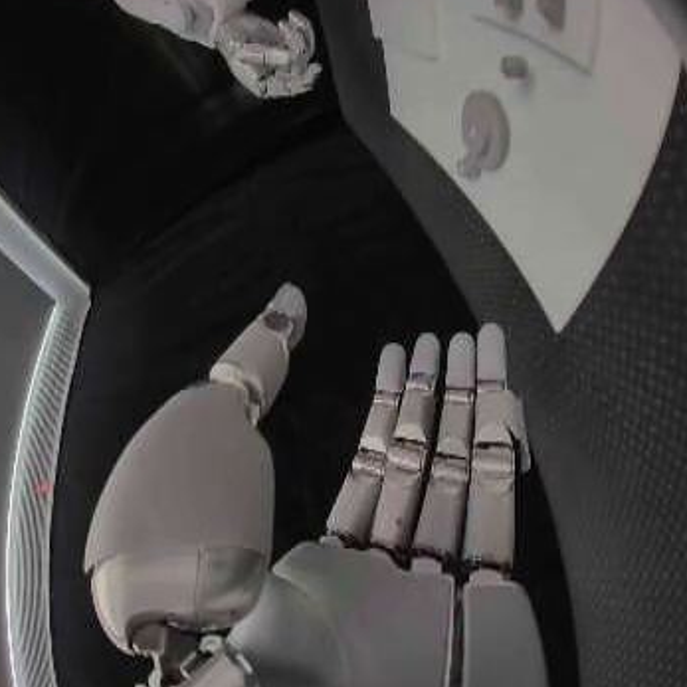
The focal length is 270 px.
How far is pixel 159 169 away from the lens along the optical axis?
1191mm

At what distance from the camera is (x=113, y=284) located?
4.941 ft

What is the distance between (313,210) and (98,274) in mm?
1701

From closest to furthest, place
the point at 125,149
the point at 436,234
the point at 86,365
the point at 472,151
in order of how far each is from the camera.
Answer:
the point at 472,151 → the point at 436,234 → the point at 125,149 → the point at 86,365

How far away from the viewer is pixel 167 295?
1282 mm

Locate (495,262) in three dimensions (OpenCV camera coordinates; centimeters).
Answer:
(17.9, -8.0, 29.1)

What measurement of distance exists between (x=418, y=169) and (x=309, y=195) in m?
1.00

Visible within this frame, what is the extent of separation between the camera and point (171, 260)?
4.563 ft

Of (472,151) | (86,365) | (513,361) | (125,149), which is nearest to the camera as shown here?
(472,151)

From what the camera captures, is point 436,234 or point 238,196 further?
point 238,196

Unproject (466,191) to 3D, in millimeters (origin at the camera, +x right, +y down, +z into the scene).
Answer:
(150, -150, 298)

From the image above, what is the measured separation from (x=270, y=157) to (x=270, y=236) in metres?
0.52

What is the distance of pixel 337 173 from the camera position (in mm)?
1311

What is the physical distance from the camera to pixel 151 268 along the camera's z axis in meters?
1.42

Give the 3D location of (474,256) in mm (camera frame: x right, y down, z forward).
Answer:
(173, -95, 336)

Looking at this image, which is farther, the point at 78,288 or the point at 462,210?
the point at 78,288

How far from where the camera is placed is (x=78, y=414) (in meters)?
1.14

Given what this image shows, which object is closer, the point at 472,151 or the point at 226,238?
the point at 472,151

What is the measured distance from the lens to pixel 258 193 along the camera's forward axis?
1.41 metres

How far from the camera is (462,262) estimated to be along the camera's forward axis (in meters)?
0.37

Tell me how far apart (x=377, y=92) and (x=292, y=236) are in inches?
32.04

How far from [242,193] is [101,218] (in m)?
0.93

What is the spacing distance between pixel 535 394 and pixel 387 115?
426 mm
